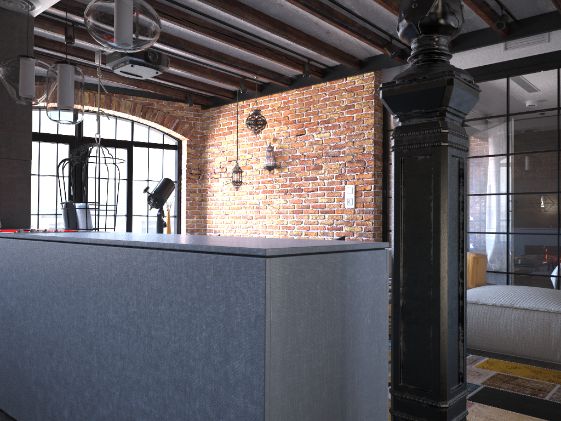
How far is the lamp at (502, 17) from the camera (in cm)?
404.0
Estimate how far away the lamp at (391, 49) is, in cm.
472.7
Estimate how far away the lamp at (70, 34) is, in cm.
445.1
